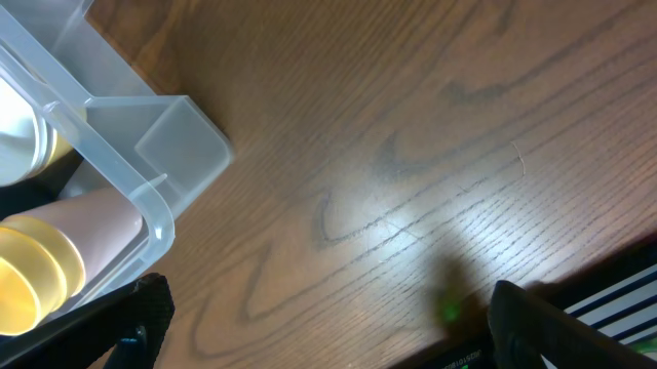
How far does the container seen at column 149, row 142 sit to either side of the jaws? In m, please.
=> 0.162 m to the left.
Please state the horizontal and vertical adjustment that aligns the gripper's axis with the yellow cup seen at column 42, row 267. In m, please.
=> 0.184 m to the left, 0.067 m down.
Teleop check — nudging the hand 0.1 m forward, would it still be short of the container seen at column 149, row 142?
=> Yes.
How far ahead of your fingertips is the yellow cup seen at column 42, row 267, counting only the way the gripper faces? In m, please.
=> About 0.098 m.
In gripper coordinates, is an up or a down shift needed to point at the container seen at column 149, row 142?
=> Down.
